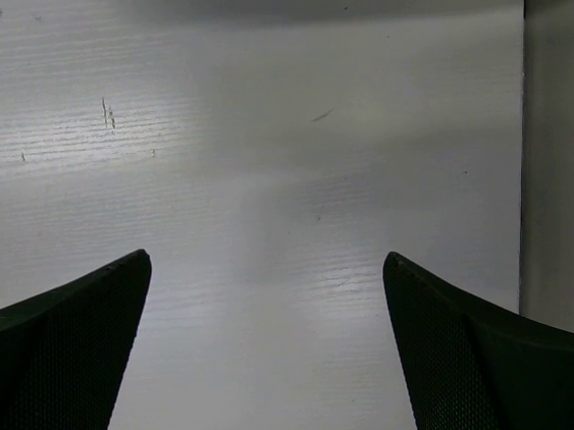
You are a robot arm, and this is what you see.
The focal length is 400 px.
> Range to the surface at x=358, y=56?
215mm
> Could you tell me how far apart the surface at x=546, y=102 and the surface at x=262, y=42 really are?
165mm
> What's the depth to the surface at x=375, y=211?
237mm
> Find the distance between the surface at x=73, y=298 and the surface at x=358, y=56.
183mm
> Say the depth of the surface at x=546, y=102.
228mm
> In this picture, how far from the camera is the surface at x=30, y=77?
215mm
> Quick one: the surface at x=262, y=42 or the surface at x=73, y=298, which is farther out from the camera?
the surface at x=262, y=42
